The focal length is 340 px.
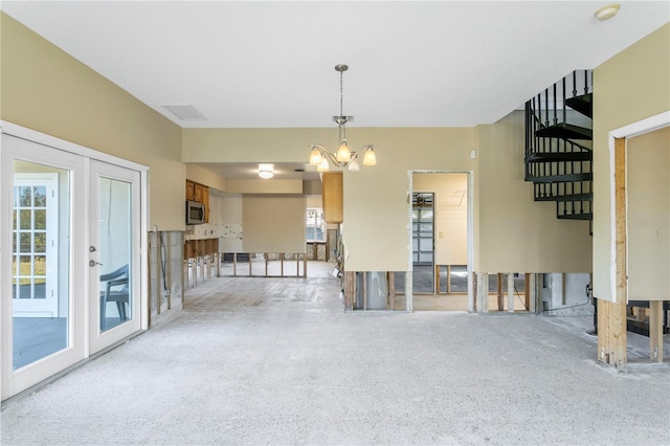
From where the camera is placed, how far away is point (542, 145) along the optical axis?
4703mm

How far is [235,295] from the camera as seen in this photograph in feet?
19.9

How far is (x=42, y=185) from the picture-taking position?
2762mm

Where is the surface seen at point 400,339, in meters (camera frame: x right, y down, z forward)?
(0.73, 1.30, 3.76)

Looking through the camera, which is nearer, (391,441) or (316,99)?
(391,441)

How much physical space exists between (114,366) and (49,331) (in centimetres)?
60

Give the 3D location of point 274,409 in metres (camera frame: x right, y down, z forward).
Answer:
(-0.41, 1.28, 2.30)

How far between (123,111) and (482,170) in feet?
15.0

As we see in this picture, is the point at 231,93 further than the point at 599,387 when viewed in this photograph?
Yes

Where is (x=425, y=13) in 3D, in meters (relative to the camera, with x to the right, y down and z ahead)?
(0.61, -1.42, 2.27)

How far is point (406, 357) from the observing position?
323cm

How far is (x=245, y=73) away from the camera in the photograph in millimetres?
3205

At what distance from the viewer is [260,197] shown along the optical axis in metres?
8.58

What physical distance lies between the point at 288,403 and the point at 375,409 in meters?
0.61

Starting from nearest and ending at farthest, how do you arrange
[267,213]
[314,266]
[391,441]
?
[391,441] < [267,213] < [314,266]

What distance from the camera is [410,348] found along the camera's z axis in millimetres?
3488

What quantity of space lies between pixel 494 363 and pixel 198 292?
5186mm

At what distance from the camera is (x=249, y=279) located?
26.2ft

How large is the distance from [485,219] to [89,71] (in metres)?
4.91

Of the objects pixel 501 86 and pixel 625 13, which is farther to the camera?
pixel 501 86

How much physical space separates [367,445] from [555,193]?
14.4ft

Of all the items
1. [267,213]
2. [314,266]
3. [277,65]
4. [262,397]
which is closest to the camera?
[262,397]

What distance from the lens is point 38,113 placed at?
8.54ft
